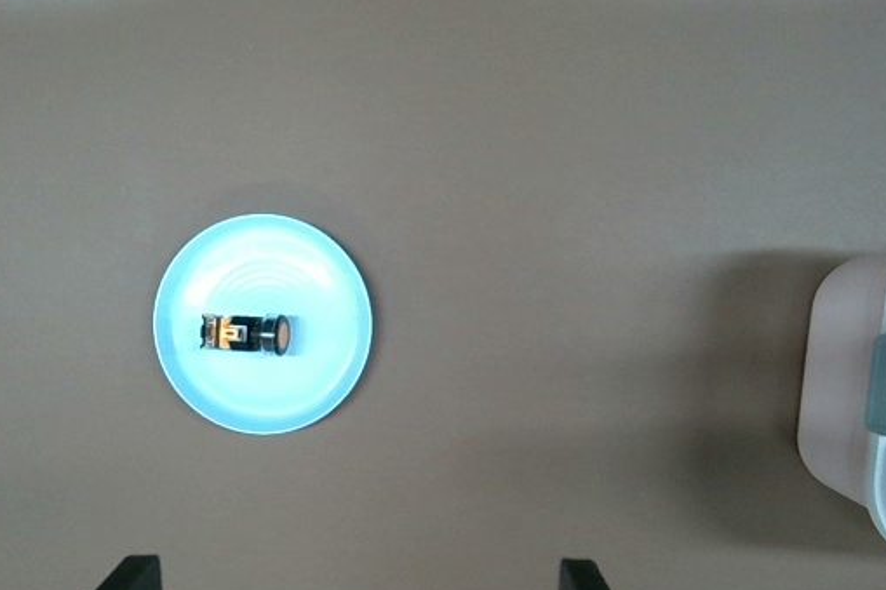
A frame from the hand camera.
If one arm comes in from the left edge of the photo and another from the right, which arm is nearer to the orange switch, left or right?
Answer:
left
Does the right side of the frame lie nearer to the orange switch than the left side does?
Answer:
no
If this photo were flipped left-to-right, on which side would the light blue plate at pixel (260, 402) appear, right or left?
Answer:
right
